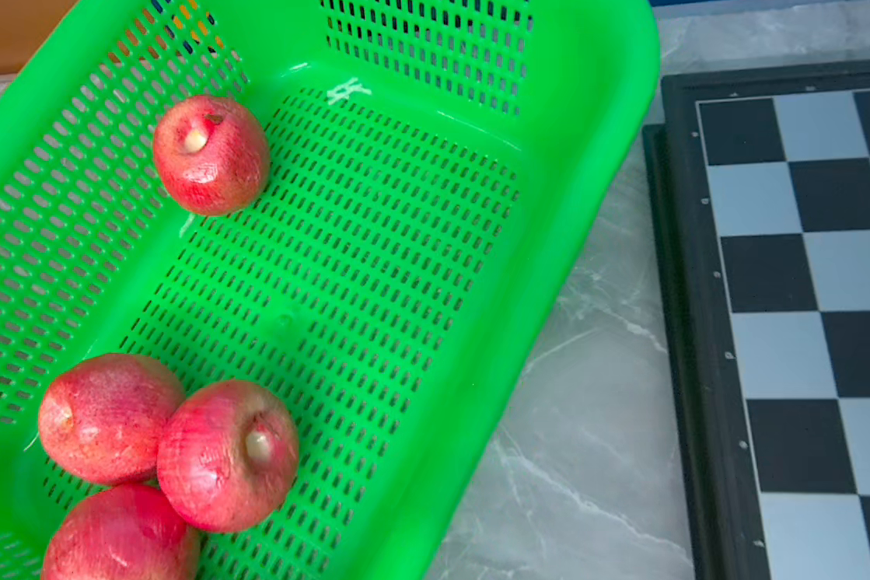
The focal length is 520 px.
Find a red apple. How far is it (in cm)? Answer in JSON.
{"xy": [229, 445], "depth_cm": 21.9}
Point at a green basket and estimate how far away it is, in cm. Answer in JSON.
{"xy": [431, 44], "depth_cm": 29.5}
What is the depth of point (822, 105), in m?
0.255
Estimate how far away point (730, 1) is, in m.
0.341
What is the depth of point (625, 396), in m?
0.264
